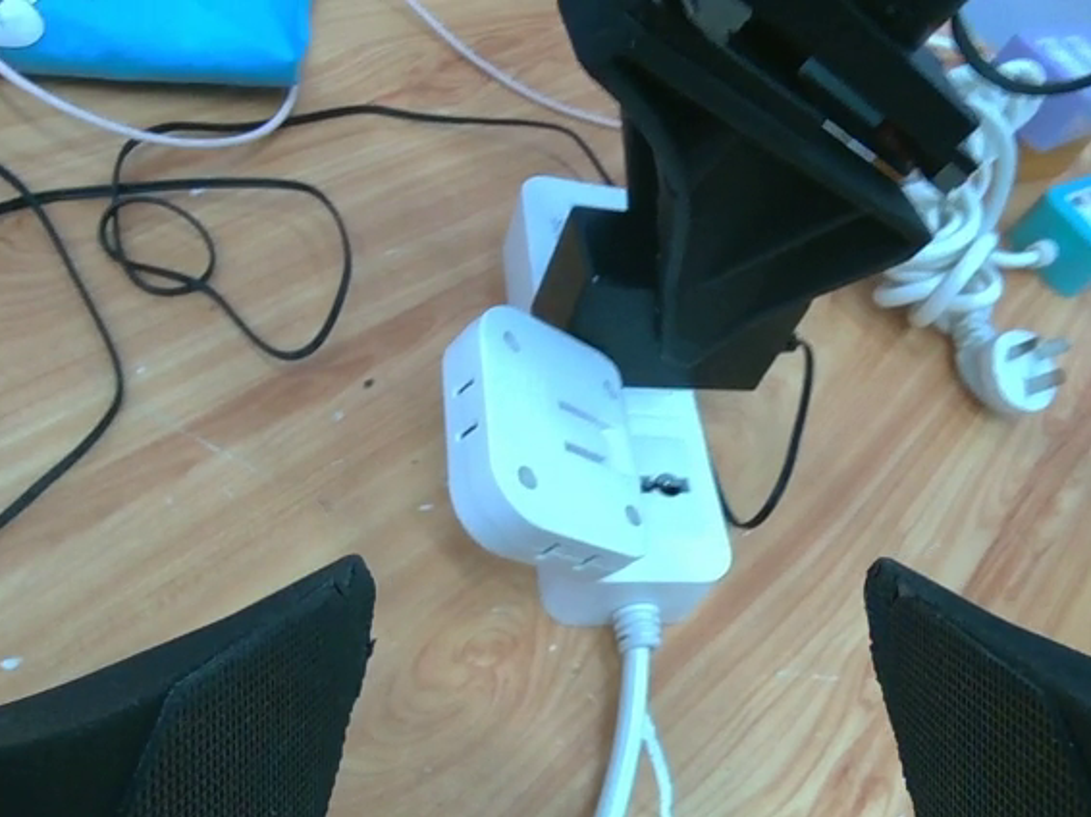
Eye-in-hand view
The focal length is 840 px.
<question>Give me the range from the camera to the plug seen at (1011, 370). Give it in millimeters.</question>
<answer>337 mm or so.</answer>
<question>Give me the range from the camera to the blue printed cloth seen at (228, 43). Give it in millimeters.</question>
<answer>290 mm or so.</answer>
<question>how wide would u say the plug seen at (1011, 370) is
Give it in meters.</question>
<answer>Just about 0.041 m.</answer>
